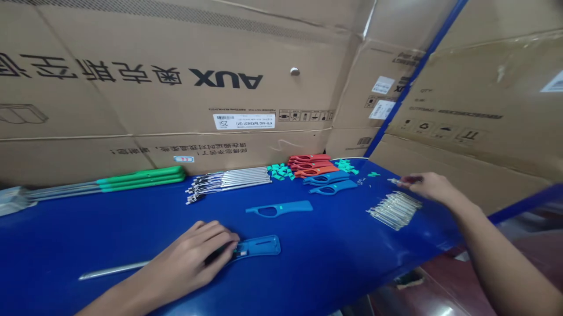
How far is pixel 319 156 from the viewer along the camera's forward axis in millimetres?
494

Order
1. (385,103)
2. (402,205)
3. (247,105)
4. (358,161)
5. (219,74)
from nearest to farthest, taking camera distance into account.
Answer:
1. (219,74)
2. (247,105)
3. (402,205)
4. (385,103)
5. (358,161)

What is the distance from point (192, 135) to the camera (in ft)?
1.107

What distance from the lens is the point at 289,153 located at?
1.567 ft

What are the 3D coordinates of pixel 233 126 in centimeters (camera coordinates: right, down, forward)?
(-13.1, -10.2, 35.0)

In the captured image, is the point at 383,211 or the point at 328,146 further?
the point at 328,146

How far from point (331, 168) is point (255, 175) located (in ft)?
0.810

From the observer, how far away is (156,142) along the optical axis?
0.333 m

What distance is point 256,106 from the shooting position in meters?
0.330

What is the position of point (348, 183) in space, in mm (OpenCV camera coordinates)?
(188, 100, 421)

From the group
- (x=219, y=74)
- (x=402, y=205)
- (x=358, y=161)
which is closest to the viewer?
(x=219, y=74)

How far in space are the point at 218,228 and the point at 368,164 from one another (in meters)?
0.638

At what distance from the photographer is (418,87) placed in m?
0.403

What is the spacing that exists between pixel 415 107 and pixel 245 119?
0.494 m

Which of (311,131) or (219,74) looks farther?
(311,131)

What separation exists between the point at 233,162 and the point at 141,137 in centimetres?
21.5

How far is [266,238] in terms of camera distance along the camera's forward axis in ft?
0.844

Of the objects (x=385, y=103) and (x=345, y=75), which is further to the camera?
(x=385, y=103)

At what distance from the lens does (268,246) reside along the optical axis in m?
0.244

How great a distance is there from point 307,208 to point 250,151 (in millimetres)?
257

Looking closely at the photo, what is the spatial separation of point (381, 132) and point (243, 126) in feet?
1.637

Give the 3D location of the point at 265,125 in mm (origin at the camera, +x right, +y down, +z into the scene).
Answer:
(-55, -114, 373)

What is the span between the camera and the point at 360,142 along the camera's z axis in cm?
56.7
